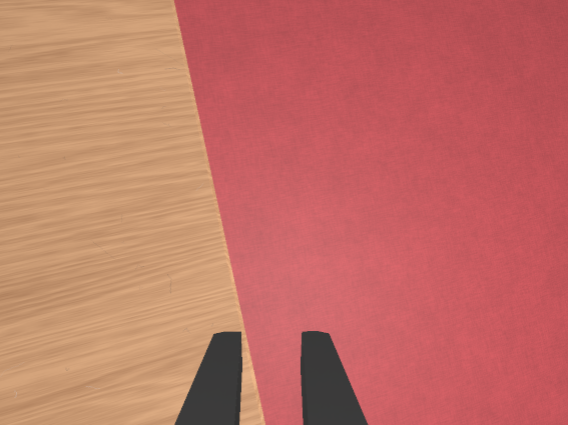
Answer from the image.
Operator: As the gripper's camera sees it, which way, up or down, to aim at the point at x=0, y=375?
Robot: Down.
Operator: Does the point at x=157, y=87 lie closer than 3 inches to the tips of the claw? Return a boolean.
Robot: False
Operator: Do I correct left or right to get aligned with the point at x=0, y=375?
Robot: Left.
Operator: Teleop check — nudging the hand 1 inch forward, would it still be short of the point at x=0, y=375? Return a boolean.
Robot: True
